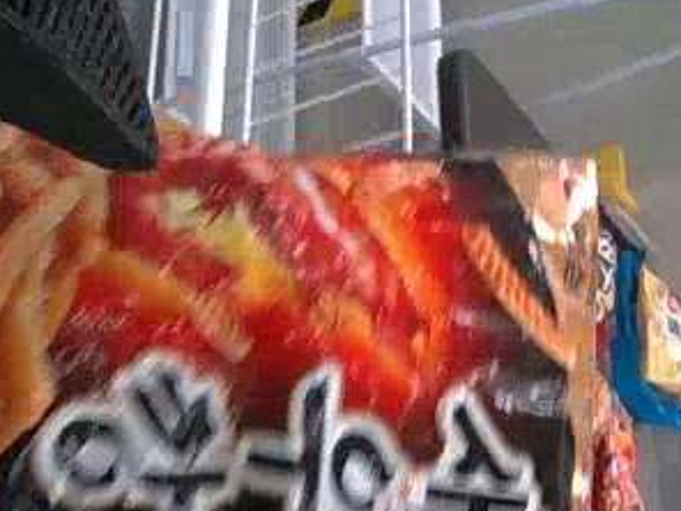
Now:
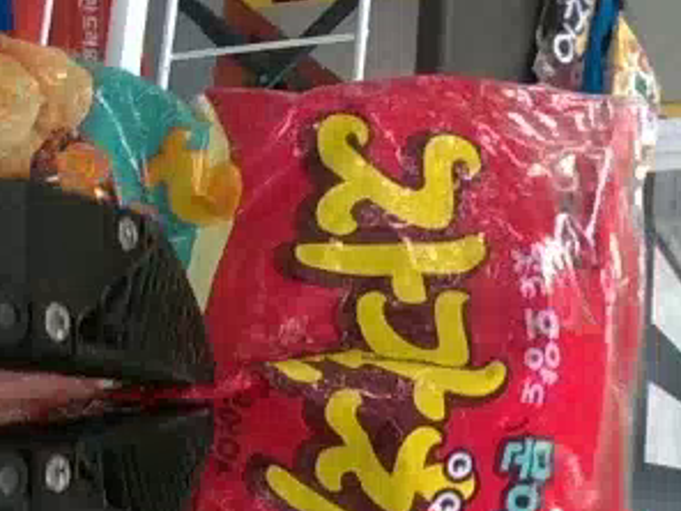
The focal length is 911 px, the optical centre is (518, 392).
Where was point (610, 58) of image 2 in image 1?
[640, 308]
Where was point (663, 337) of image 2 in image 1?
out of view
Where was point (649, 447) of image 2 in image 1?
out of view
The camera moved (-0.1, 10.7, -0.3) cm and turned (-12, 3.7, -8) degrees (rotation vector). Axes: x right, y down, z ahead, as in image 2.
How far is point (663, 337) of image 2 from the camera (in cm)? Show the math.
In image 1: out of view, so can't triangulate
Depth by eye ≈ 618.0 cm
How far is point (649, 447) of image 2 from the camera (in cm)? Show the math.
In image 1: out of view, so can't triangulate
Depth by eye ≈ 593.1 cm
